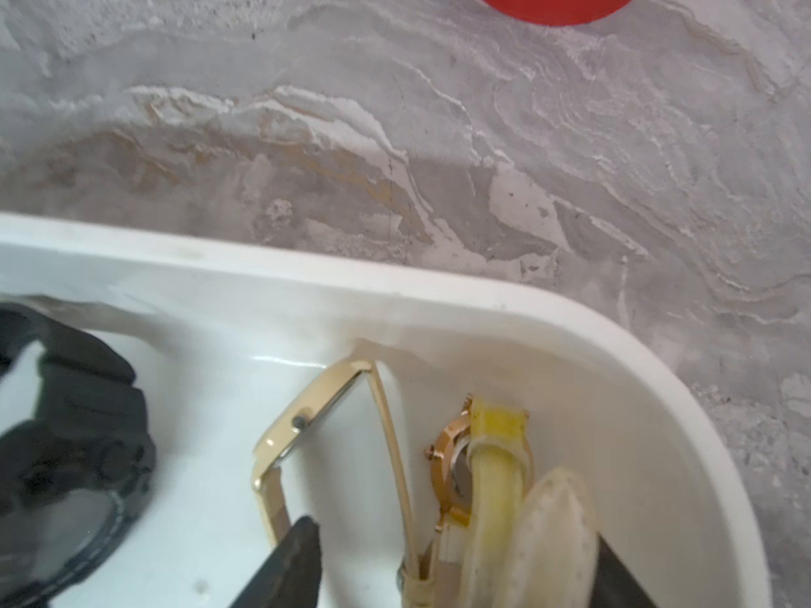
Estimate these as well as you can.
1. Moving leftward in the image from the cream-strapped watch at 520,549, is the gripper heading toward or away from the slim gold-cased watch at 317,398?
toward
2. Seen from the camera, does reaching the slim gold-cased watch at 317,398 from its right put the hand between the cream-strapped watch at 520,549 and the slim gold-cased watch at 317,398?
yes
3. Someone ordered these by distance from the lens, farthest first: the cream-strapped watch at 520,549, then the slim gold-cased watch at 317,398. Is that correct or wrong?
wrong
